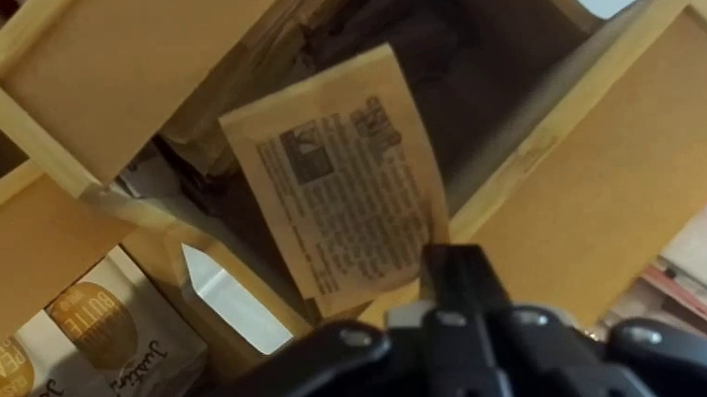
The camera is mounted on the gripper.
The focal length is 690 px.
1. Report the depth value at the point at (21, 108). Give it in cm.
19.8
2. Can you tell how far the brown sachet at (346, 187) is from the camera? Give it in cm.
17.8
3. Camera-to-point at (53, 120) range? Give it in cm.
19.9
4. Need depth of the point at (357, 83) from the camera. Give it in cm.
17.3
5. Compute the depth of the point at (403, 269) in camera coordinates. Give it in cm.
18.3
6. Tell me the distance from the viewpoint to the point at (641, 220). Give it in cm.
20.0
